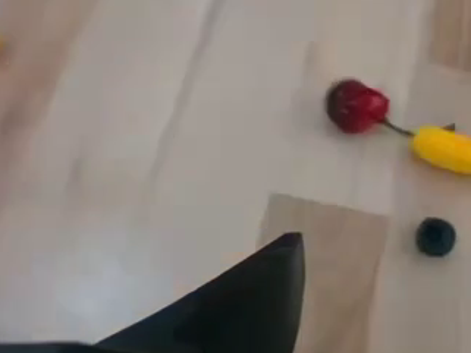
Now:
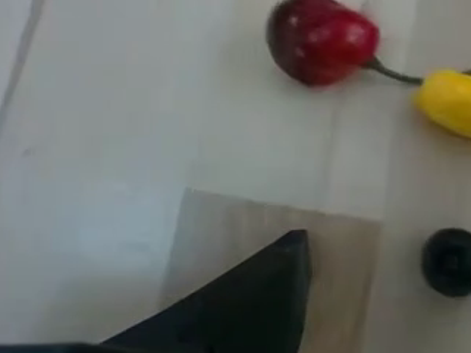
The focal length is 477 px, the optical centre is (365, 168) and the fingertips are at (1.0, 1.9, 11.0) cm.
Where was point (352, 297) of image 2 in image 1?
[371, 258]
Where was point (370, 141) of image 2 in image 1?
[383, 167]
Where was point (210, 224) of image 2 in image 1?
[285, 214]
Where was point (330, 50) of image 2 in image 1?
[362, 112]
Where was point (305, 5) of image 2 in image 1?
[348, 87]
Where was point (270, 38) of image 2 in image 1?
[326, 104]
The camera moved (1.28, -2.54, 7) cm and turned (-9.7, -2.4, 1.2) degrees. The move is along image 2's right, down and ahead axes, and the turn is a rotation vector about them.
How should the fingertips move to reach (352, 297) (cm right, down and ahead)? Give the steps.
Match in image 1: (371, 258)
Lens distortion: small
Without the rotation = (371, 258) rotated by (9.7, 2.4, -1.2) degrees = (392, 176)
Parallax in y = 176 - 297 = -121 px
Pixels from centre = 176 - 168 = 8 px
Depth = (focal length × move down - pixels from centre × move ahead) / parallax = (477 × (-2.54) - 8 × 7) / (-121) = (-1211.58 - 56) / (-121) = -1267.58 / (-121) = 10.5 cm
Right of the camera = (x - centre x) × depth / focal length = (352 - 365) × 10.5 / 477 = -0.3 cm
Down from the camera = (y - centre y) × depth / focal length = (297 - 168) × 10.5 / 477 = 2.8 cm
From the fingertips = (right, down, depth) - fingertips = (-0.3, 2.8, 10.5) - (1.0, 1.9, 11.0) = (-1.3, 0.9, -0.5) cm
If I closed now, would that point be between the fingertips? yes
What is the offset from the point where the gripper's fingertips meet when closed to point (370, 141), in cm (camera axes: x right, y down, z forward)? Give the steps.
Match in image 1: (383, 167)
Lens distortion: small
Without the rotation = (383, 167) rotated by (9.7, 2.4, -1.2) degrees = (403, 85)
Parallax in y = 85 - 141 = -56 px
Pixels from centre = 85 - 168 = -83 px
Depth = (focal length × move down - pixels from centre × move ahead) / parallax = (477 × (-2.54) - (-83) × 7) / (-56) = (-1211.58 - (-581)) / (-56) = -630.58 / (-56) = 11.3 cm
Right of the camera = (x - centre x) × depth / focal length = (370 - 365) × 11.3 / 477 = 0.1 cm
Down from the camera = (y - centre y) × depth / focal length = (141 - 168) × 11.3 / 477 = -0.6 cm
From the fingertips = (right, down, depth) - fingertips = (0.1, -0.6, 11.3) - (1.0, 1.9, 11.0) = (-0.9, -2.5, 0.3) cm
If I closed now, would that point be between the fingertips? no
